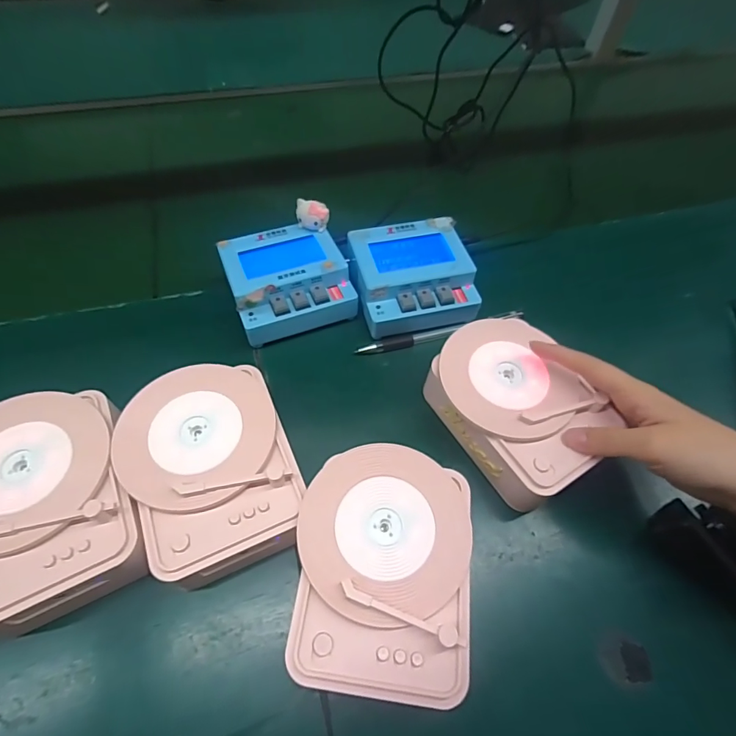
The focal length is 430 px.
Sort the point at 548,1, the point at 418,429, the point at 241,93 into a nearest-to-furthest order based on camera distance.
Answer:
the point at 418,429, the point at 241,93, the point at 548,1

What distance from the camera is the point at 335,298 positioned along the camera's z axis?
0.38 metres

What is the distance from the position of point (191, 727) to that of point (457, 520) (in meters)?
0.19

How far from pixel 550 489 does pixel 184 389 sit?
0.25 meters

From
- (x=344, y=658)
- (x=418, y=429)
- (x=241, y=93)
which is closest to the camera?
(x=344, y=658)

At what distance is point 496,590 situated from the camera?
28.5cm

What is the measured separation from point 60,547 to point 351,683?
179 mm

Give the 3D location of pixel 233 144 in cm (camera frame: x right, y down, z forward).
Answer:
(-20.9, -34.6, 66.7)

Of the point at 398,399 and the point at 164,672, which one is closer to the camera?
the point at 164,672

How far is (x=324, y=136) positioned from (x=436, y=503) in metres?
0.61

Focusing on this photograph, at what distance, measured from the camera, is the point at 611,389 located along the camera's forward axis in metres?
0.29

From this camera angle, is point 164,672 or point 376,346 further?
point 376,346

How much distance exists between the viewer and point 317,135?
2.198 ft

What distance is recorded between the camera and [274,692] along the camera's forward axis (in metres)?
0.25

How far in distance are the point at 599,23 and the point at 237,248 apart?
783 millimetres

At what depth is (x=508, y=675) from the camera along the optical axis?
26.0 cm

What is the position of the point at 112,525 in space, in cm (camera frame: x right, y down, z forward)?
(-15.0, 9.2, 25.3)

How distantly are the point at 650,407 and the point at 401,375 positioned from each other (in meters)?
0.18

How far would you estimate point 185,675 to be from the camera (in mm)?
251

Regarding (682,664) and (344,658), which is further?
(682,664)

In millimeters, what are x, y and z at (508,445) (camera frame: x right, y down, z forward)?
(95, 53, 291)

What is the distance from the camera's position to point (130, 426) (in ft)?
0.92

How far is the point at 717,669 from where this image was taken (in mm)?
259
